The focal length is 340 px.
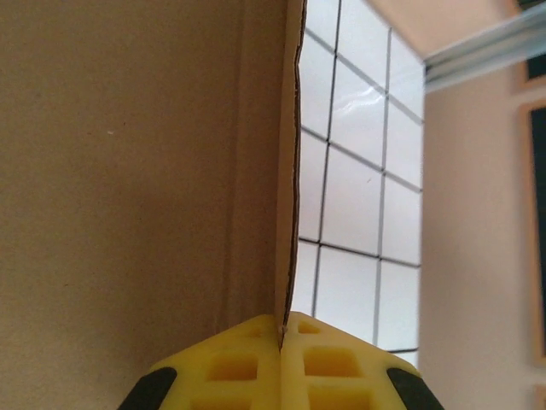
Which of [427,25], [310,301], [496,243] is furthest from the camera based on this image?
[427,25]

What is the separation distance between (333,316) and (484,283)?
0.787ft

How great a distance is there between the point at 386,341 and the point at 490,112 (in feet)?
1.165

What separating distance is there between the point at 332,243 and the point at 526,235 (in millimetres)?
271

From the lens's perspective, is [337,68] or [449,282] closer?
[337,68]

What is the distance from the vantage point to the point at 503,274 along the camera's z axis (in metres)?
0.415

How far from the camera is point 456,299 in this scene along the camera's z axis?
43.4cm

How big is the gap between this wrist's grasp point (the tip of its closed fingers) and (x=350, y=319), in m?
0.257

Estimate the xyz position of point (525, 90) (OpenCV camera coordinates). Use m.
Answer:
(0.342, -0.159, 0.451)

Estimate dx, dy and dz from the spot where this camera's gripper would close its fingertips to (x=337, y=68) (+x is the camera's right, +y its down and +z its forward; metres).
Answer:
(0.065, -0.180, 0.257)

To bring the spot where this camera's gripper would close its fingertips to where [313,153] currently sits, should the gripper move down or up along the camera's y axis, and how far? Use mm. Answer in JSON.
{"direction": "up", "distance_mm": 86}

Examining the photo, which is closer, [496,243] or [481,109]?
[496,243]

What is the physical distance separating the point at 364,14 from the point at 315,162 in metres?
0.216

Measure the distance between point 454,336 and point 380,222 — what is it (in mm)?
187

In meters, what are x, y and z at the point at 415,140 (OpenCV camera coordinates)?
(0.194, -0.092, 0.454)

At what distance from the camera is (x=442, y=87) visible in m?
0.532

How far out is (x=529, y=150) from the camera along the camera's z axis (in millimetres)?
431

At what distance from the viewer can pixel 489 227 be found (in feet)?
1.439

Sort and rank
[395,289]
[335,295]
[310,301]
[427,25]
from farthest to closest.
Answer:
1. [427,25]
2. [395,289]
3. [335,295]
4. [310,301]

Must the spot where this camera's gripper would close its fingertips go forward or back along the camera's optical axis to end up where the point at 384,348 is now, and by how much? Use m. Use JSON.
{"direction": "forward", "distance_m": 0.270}

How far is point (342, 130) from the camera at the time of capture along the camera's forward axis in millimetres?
347

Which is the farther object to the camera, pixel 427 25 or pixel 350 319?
pixel 427 25

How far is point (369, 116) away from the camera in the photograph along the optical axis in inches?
15.08

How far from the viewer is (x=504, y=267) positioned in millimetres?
416

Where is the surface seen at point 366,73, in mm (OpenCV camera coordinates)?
(108, -155, 387)

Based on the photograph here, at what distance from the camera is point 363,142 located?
1.213 feet

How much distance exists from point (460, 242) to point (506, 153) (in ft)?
0.439
